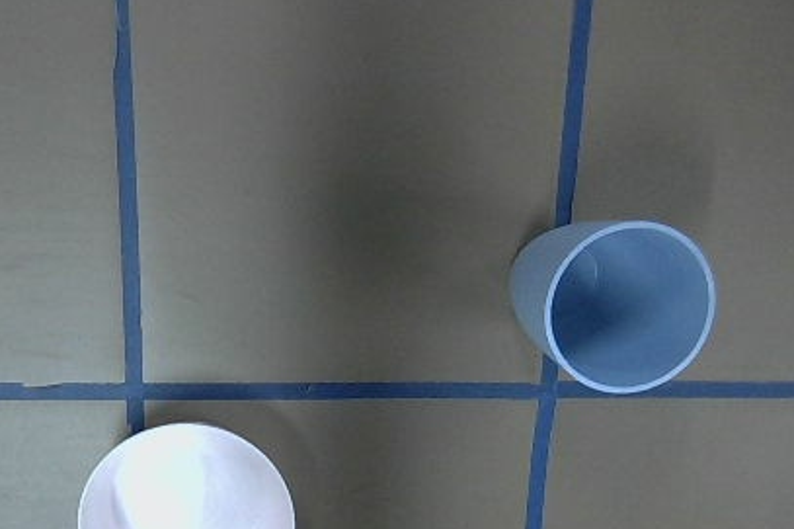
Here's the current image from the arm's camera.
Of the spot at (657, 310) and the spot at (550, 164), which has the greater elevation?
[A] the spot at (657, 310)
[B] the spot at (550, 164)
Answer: [A] the spot at (657, 310)
